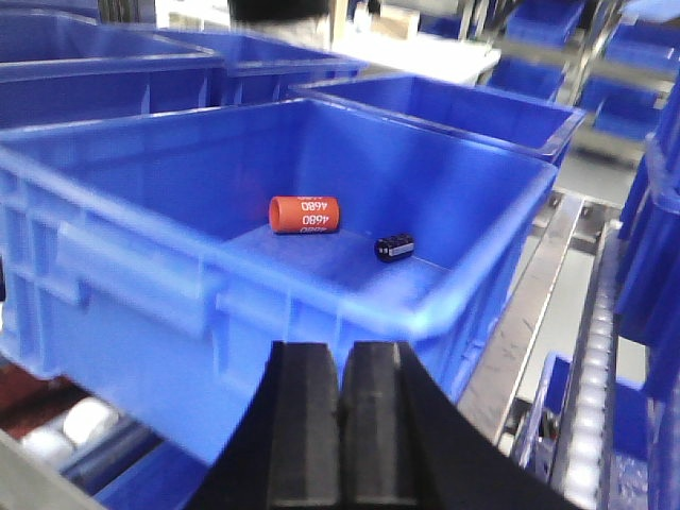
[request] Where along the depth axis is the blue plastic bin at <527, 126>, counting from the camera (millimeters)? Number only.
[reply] 931
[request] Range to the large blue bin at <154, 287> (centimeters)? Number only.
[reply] 27.0
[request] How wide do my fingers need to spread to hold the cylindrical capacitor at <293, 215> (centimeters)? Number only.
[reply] 4.2
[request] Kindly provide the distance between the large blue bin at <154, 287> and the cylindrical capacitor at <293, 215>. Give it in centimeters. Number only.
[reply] 35.7
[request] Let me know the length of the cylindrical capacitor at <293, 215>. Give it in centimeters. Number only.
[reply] 8.7
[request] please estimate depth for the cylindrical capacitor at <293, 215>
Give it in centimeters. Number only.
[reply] 62.0
